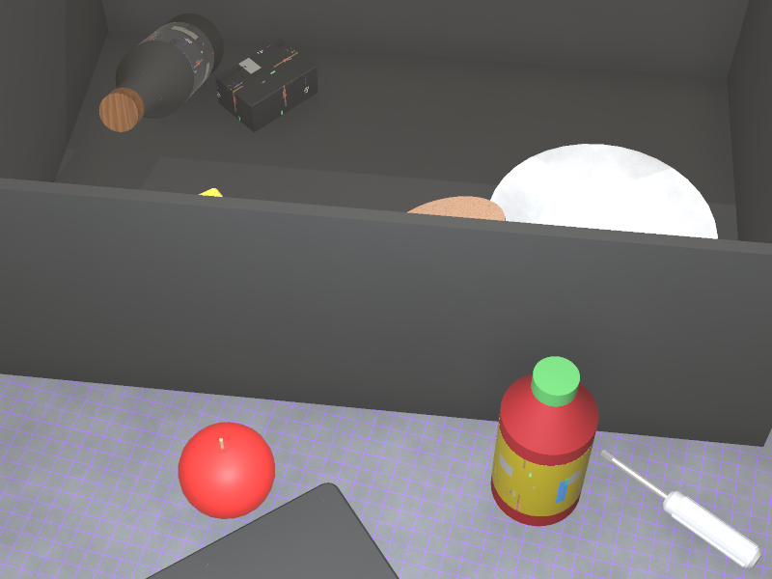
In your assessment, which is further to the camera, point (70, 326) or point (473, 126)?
point (473, 126)

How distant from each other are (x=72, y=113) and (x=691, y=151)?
547 millimetres

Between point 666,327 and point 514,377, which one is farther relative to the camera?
point 514,377

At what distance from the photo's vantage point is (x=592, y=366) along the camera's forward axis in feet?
2.968

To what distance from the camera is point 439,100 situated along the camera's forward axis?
117.9 centimetres

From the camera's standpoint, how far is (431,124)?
1.160m

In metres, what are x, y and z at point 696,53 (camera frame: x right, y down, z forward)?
(0.281, -0.214, 1.177)

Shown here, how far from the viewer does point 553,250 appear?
81.0 cm

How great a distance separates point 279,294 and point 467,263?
13.5cm

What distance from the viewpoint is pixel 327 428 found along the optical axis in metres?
0.971

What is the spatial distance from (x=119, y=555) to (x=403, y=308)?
0.872ft

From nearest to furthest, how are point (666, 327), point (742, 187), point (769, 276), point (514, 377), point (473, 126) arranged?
point (769, 276)
point (666, 327)
point (514, 377)
point (742, 187)
point (473, 126)

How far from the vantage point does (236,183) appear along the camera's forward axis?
43.98 inches

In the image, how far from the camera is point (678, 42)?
3.837 ft

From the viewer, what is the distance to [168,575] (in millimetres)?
886

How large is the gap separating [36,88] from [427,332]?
1.311 ft

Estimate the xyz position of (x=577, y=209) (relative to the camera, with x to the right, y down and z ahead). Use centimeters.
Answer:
(16.1, -6.7, 109.4)
